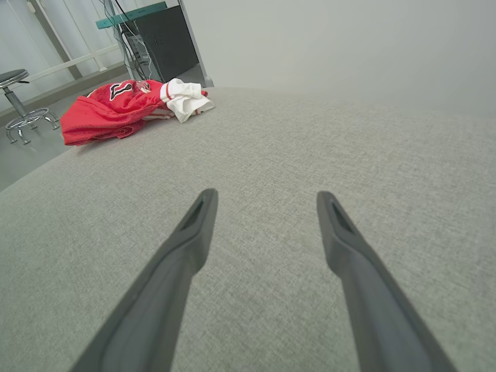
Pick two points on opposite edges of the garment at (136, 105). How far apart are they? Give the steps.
Physical size: about 20.8 cm
Opposite edges: (61, 124), (200, 90)
Size in pixels = sqrt((200 - 61)^2 + (124 - 90)^2) = 143 px
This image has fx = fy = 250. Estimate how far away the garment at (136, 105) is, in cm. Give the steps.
Depth = focal length * physical size / size in pixels = 250 * 20.8 / 143 = 36.4 cm
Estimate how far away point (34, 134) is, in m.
1.710
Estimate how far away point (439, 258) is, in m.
0.140
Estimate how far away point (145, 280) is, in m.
0.065
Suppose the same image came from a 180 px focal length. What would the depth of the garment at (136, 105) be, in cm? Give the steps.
Depth = focal length * physical size / size in pixels = 180 * 20.8 / 143 = 26.2 cm
